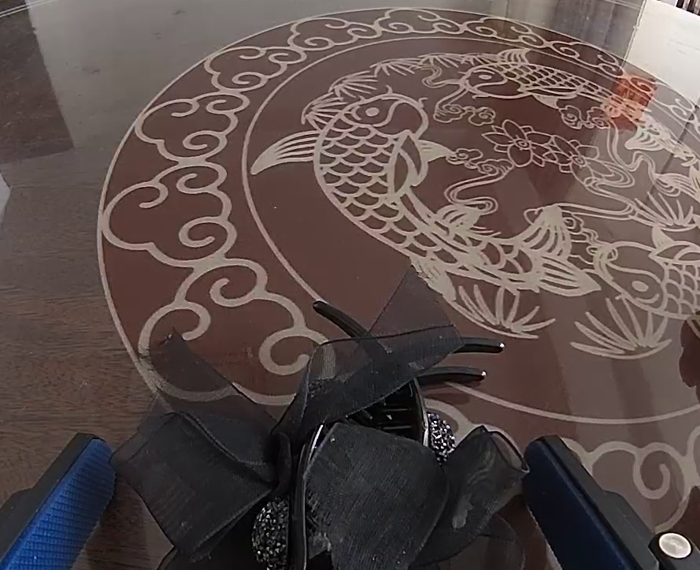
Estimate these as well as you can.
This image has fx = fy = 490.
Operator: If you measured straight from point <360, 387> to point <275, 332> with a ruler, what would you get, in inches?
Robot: 1.8 in
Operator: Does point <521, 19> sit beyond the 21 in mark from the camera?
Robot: no
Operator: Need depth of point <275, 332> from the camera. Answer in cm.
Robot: 13.8 cm
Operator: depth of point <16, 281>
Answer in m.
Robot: 0.143 m
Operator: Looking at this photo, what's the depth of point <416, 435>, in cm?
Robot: 9.9 cm
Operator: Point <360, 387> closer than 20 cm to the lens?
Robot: yes
